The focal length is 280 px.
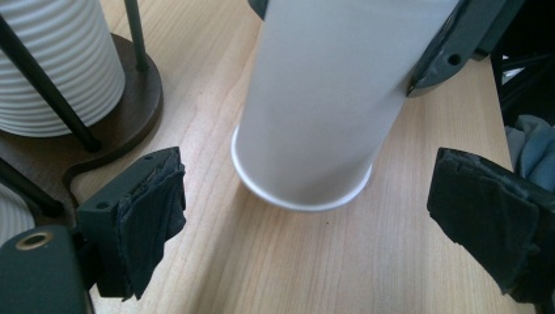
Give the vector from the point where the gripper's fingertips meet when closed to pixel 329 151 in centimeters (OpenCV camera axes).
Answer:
(1.1, -0.9, 0.3)

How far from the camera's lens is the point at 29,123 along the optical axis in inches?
5.59

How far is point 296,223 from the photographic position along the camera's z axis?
173mm

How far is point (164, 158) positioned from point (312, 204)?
8.4 cm

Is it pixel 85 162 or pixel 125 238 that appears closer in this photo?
pixel 125 238

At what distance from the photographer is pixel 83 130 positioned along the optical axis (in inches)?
5.53

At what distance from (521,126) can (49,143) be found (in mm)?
401

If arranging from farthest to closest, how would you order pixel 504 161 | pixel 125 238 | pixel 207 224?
1. pixel 504 161
2. pixel 207 224
3. pixel 125 238

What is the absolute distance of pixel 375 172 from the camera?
0.666 feet

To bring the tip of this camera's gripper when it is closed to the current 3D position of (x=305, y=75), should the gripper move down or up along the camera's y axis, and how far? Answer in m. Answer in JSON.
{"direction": "up", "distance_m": 0.034}

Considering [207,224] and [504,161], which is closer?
[207,224]

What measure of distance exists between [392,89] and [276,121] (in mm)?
44

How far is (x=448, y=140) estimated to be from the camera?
0.766 ft

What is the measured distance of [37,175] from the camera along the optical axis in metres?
0.143

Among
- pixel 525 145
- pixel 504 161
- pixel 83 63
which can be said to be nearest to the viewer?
pixel 83 63

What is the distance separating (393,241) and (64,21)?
206 mm

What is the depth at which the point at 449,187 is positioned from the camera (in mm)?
81

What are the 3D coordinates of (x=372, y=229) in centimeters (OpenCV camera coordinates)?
(6.2, 4.7, 18.1)

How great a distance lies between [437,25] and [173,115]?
15.9cm

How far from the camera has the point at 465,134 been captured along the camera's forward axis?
242 mm

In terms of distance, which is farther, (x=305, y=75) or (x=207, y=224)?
(x=207, y=224)

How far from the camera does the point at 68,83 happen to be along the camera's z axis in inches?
5.26

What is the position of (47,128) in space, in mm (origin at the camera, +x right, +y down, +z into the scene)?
(-120, -14, 148)

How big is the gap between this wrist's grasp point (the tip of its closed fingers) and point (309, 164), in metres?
0.011

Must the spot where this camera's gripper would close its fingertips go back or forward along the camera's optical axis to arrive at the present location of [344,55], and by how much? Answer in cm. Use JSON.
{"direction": "back", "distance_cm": 2.6}

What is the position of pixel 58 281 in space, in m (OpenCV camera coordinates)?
(-0.035, 0.020, 0.046)

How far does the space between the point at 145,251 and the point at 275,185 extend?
0.249ft
